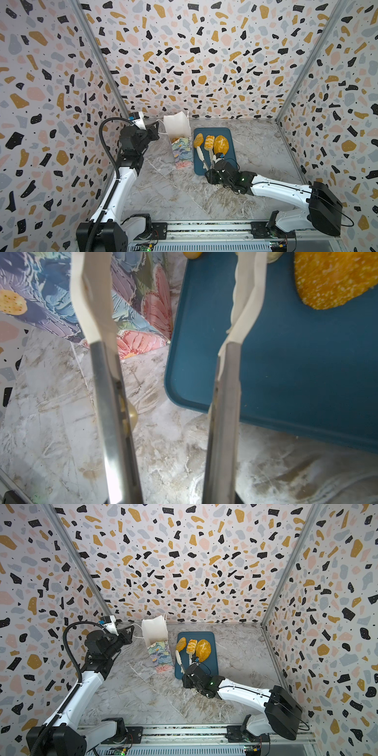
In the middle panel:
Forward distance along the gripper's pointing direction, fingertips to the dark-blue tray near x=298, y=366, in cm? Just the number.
9.3
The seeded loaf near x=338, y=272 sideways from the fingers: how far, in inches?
right by 5.6
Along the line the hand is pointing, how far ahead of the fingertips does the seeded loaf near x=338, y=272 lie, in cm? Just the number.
10.1
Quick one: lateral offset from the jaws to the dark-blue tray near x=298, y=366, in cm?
right by 12.8
